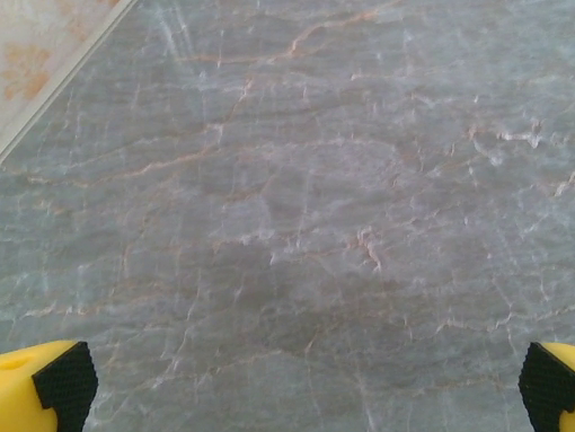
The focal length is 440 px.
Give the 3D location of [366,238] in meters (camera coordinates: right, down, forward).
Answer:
(0.038, 0.011, 0.209)

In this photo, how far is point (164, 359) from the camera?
19.0 cm

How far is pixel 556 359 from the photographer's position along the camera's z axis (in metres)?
0.081

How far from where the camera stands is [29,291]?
0.714ft

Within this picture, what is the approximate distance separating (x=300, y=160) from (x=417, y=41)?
126 millimetres

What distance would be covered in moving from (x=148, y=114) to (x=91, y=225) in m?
0.083

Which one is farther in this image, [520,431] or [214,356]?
[214,356]

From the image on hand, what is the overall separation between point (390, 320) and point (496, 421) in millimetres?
52

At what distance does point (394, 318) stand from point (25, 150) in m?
0.240

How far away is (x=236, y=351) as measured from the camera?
188 millimetres

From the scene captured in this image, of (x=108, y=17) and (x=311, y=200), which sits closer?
(x=311, y=200)

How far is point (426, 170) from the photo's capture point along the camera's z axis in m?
0.227

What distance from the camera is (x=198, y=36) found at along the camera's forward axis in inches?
12.64

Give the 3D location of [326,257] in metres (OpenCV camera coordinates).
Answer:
(0.018, 0.019, 0.207)

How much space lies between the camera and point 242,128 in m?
0.262

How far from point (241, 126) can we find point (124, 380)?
0.486ft

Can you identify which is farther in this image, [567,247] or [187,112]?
[187,112]

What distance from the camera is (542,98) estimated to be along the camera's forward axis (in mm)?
245

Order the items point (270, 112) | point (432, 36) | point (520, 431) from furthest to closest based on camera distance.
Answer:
point (432, 36) → point (270, 112) → point (520, 431)

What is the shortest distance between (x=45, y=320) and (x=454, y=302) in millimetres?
184

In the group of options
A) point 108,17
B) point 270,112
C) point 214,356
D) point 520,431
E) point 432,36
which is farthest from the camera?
point 108,17

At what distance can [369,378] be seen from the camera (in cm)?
17.5

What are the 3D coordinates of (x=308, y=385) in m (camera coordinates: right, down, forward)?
(0.008, 0.066, 0.176)
